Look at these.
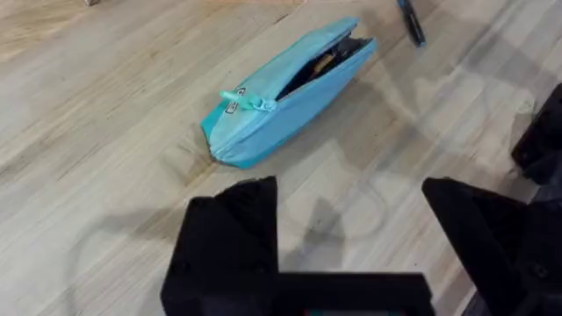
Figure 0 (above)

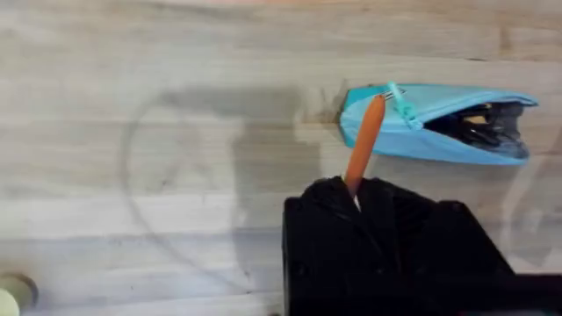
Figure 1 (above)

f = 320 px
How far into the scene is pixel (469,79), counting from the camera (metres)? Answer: Close to 0.447 meters.
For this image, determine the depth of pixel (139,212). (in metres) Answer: Estimated at 0.402 meters.
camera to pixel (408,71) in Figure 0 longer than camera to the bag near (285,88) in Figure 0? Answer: yes
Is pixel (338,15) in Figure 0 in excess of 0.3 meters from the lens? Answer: yes
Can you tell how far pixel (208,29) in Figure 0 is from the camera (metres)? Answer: About 0.408 meters from the camera.
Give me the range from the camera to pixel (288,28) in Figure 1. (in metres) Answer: Depth: 0.402 meters.
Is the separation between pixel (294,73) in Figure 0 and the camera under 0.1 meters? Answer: no
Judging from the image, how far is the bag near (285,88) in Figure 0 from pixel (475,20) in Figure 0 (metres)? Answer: They're about 0.417 meters apart.
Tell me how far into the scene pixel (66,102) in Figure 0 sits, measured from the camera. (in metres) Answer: Depth: 0.346 meters.
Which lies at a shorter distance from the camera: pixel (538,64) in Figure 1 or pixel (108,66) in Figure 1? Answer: Closer: pixel (108,66) in Figure 1
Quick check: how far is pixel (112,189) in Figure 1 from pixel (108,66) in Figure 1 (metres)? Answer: roughly 0.148 meters
